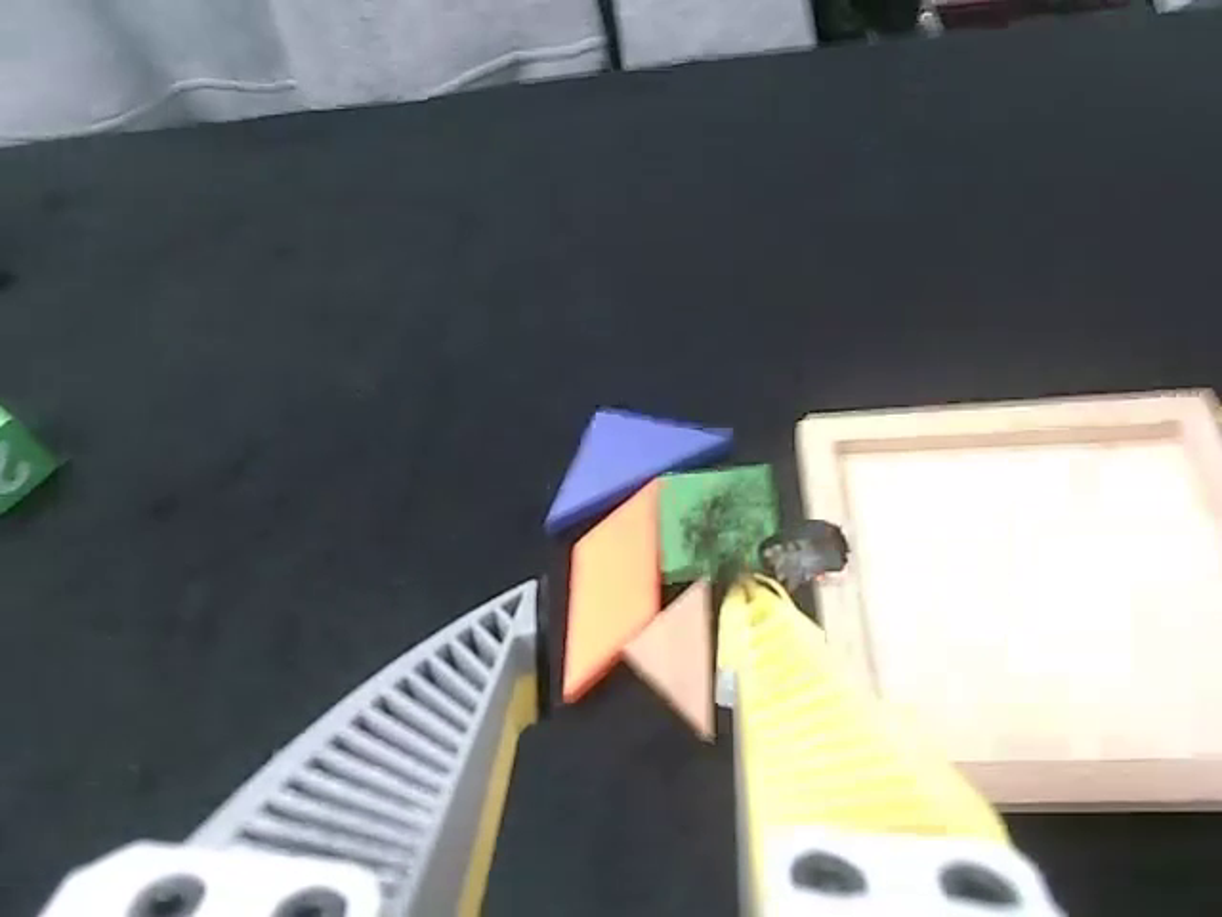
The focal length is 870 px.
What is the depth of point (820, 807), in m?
0.084
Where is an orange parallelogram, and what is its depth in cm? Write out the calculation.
Pixel: (611, 602)
Edge pixels: (568, 587), (662, 593)
Span in the image = sqrt((662 - 568)**2 + (593 - 587)**2) = 94 px
Physical span ~ 2.8 cm
Distance from the camera = focal length * physical span / span in the image = 870 * 2.8 / 94 = 25.9 cm
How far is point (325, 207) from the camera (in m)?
0.396
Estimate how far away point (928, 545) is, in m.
0.255
